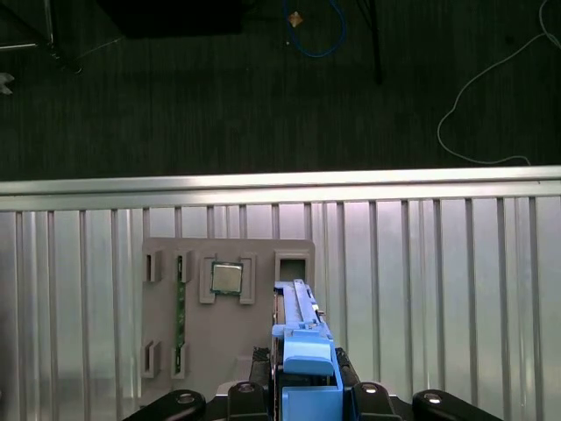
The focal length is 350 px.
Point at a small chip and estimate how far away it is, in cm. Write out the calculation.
Location: (226, 274)
Endpoints: (225, 293), (227, 263)
Size in pixels = sqrt((227 - 225)^2 + (293 - 263)^2) = 30 px
Actual size: about 3.5 cm
Depth = focal length * actual size / size in pixels = 350 * 3.5 / 30 = 40.8 cm
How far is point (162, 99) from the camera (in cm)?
125.5
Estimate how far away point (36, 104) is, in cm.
125.3
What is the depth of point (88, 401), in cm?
42.3
